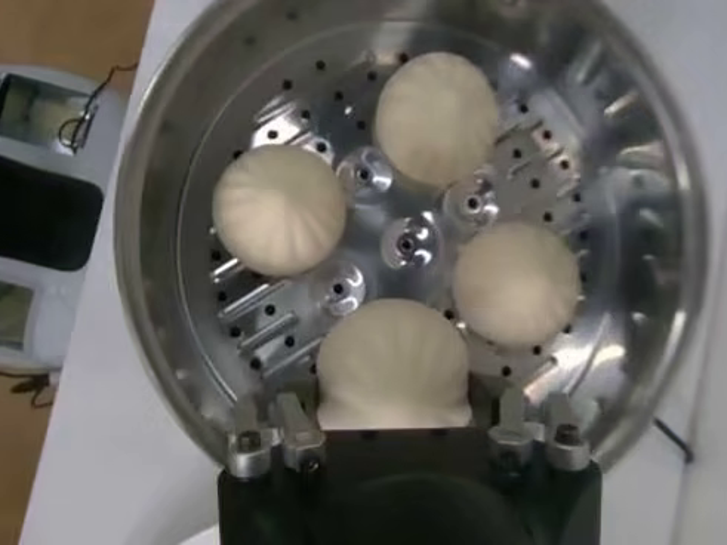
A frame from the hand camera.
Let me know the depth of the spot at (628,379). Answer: I'd estimate 25.1 cm.
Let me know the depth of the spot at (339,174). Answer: I'd estimate 31.1 cm.
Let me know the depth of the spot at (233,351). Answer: I'd estimate 29.9 cm.
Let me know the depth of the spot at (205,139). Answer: I'd estimate 29.9 cm.
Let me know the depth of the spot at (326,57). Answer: I'd estimate 31.5 cm.
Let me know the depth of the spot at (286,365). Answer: I'd estimate 30.2 cm.
